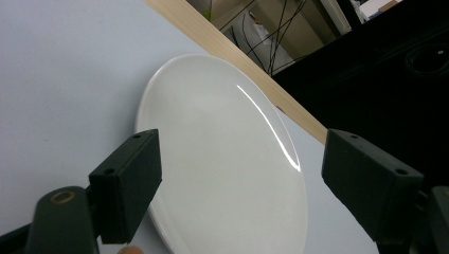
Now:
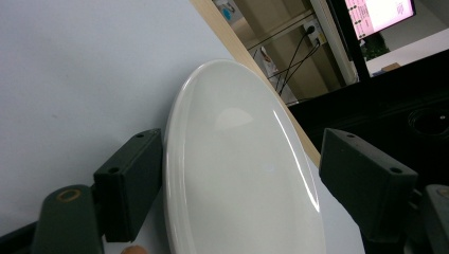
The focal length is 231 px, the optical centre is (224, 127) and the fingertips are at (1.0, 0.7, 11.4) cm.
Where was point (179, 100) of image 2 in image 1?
[143, 101]
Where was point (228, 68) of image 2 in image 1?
[193, 61]
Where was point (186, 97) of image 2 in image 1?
[152, 98]
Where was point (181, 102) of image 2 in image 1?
[145, 102]
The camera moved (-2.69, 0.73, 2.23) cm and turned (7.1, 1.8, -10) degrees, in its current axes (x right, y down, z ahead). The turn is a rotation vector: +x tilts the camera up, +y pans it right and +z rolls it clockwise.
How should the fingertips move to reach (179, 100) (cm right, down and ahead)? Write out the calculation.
Same point in image 1: (143, 101)
Lens distortion: small
Without the rotation = (143, 101) rotated by (-7.1, -1.8, 10) degrees = (139, 115)
Disparity in x = 139 - 179 = -40 px
Pixels from centre = 139 - 224 = -85 px
Depth = (focal length × move right - pixels from centre × move ahead) / disparity = (231 × (-2.69) - (-85) × 2.23) / (-40) = (-621.39 - (-189.55)) / (-40) = -431.84 / (-40) = 10.8 cm
Right of the camera = (x - centre x) × depth / focal length = (179 - 224) × 10.8 / 231 = -2.1 cm
Down from the camera = (y - centre y) × depth / focal length = (100 - 127) × 10.8 / 231 = -1.3 cm
Offset = (right, down, depth) - fingertips = (-2.1, -1.3, 10.8) - (1.0, 0.7, 11.4) = (-3.1, -2.0, -0.6) cm
Would closing now pinch that exact spot? no
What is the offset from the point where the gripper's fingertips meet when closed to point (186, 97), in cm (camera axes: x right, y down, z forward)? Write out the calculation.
Same point in image 1: (152, 98)
Lens distortion: small
Without the rotation = (152, 98) rotated by (-7.1, -1.8, 10) degrees = (149, 114)
Disparity in x = 149 - 186 = -37 px
Pixels from centre = 149 - 224 = -75 px
Depth = (focal length × move right - pixels from centre × move ahead) / disparity = (231 × (-2.69) - (-75) × 2.23) / (-37) = (-621.39 - (-167.25)) / (-37) = -454.14 / (-37) = 12.3 cm
Right of the camera = (x - centre x) × depth / focal length = (186 - 224) × 12.3 / 231 = -2.0 cm
Down from the camera = (y - centre y) × depth / focal length = (97 - 127) × 12.3 / 231 = -1.6 cm
Offset = (right, down, depth) - fingertips = (-2.0, -1.6, 12.3) - (1.0, 0.7, 11.4) = (-3.0, -2.3, 0.9) cm
Would closing now pinch that exact spot? no
